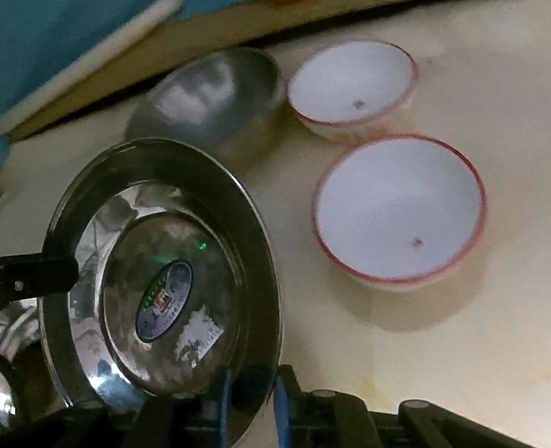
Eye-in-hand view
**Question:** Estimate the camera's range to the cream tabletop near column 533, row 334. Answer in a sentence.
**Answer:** It's 16.4 centimeters away.

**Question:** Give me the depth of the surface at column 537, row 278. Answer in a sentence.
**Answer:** The depth is 17.7 centimeters.

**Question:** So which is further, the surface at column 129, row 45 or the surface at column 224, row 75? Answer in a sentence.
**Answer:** That would be the surface at column 129, row 45.

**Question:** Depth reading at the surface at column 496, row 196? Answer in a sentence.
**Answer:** It's roughly 20.9 centimeters from the lens.

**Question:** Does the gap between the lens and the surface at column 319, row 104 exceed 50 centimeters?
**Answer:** no

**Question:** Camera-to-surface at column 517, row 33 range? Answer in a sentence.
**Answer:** I'd say 25.4 centimeters.

